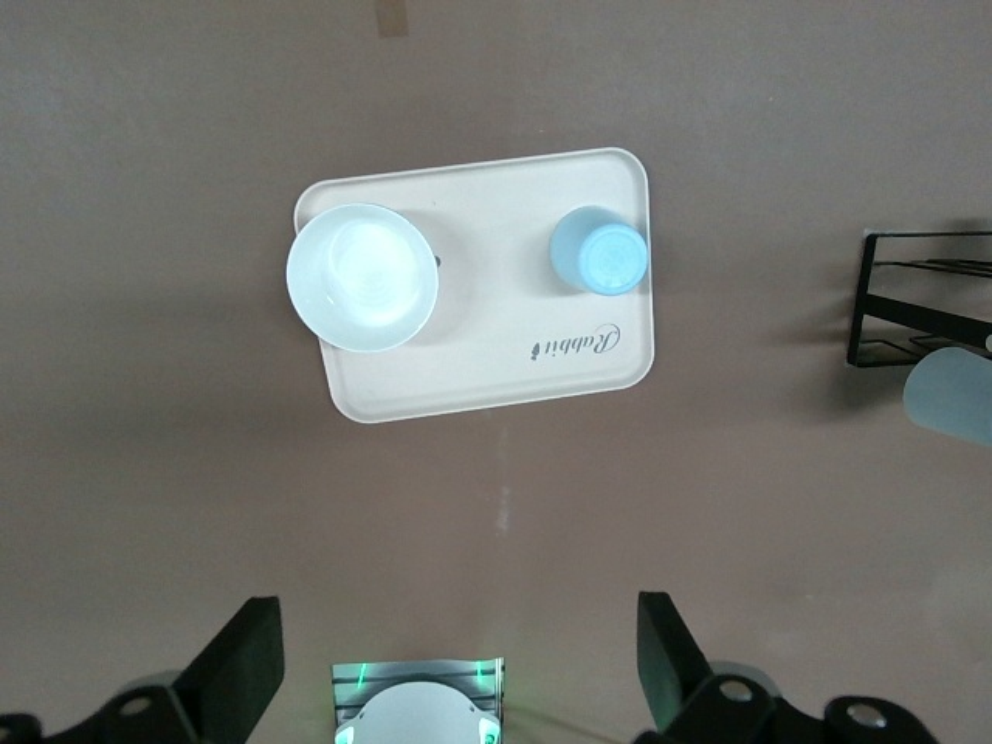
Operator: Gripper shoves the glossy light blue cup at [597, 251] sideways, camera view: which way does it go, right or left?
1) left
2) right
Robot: 2
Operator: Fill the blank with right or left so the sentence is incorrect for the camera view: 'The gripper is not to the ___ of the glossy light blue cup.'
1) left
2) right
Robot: 1
